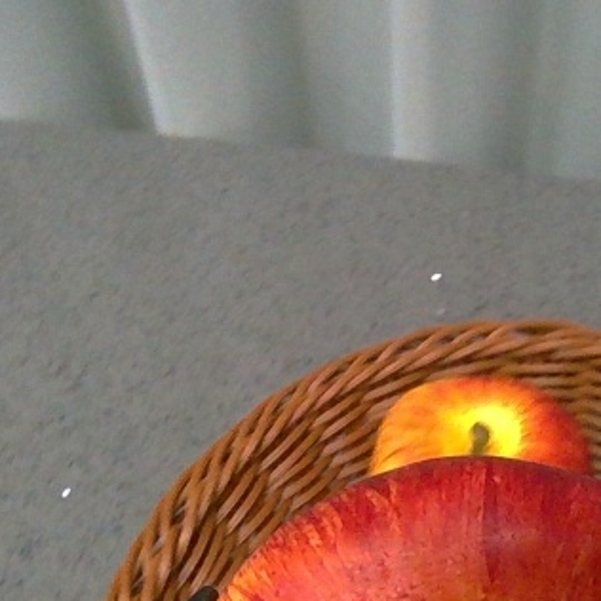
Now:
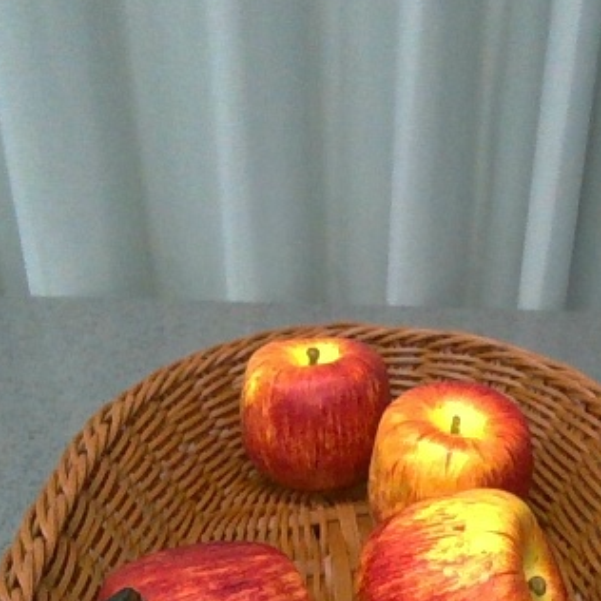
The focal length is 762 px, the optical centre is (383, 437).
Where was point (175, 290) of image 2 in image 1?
[332, 130]
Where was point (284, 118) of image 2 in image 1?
out of view
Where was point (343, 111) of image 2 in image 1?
out of view
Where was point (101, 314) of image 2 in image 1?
[236, 174]
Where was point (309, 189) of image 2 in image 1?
[520, 4]
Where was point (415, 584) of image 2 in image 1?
out of view
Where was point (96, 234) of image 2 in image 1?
[232, 58]
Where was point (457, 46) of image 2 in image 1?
out of view
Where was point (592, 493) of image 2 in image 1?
out of view
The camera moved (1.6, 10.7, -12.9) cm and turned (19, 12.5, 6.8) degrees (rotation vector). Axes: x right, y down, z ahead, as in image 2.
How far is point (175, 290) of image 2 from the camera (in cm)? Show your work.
In image 1: (332, 130)
Lens distortion: small
With the camera's turn undone = (332, 130) rotated by (-19, -12.5, -6.8) degrees = (148, 409)
Parallax in y = 409 - 290 = 119 px
Pixels from centre = 409 - 437 = -28 px
Depth = (focal length * move down - pixels from centre * move ahead) / parallax = (762 * 10.7 - (-28) * (-12.9)) / 119 = (8153.4 - 361.2) / 119 = 7792.2 / 119 = 65.5 cm
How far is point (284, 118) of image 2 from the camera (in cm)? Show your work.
In image 1: out of view, so can't triangulate
Depth by eye: about 56.9 cm
